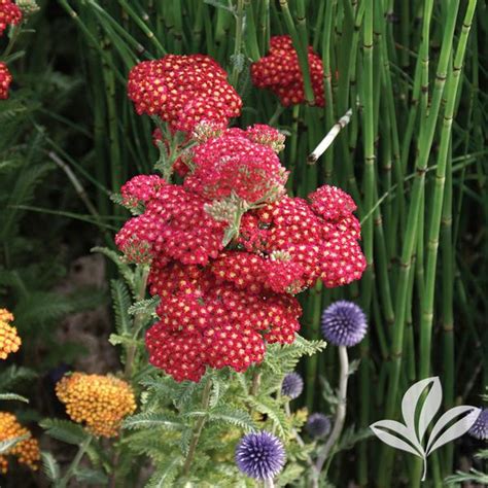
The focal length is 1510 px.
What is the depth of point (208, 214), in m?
1.106
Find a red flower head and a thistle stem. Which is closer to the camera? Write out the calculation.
Red flower head: at (212, 323), depth ≈ 110.1 cm
Thistle stem: at (338, 411), depth ≈ 134.4 cm
Comparison: 110.1 < 134.4
Answer: red flower head
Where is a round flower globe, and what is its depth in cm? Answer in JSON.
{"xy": [260, 455], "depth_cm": 123.1}
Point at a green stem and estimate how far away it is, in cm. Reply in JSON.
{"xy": [198, 428], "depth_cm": 123.2}
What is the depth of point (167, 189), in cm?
113.8
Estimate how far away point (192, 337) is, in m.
1.105
